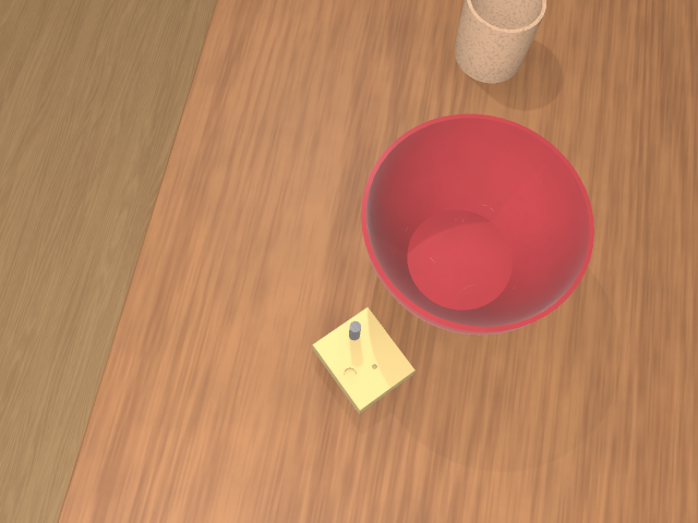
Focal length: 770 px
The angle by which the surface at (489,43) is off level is 89°.
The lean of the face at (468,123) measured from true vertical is 8°.
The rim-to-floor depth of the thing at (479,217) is 10.3 centimetres.
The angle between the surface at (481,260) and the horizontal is 0°.
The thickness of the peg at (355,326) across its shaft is 1.0 centimetres.
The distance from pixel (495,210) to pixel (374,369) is 19.8 centimetres.
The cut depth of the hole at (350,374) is 0.3 centimetres.
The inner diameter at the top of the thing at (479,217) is 19.0 centimetres.
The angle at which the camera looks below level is 70°.
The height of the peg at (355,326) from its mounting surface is 2.9 centimetres.
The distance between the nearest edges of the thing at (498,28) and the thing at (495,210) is 10.5 centimetres.
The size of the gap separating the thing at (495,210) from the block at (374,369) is 3.2 centimetres.
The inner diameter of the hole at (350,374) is 1.1 centimetres.
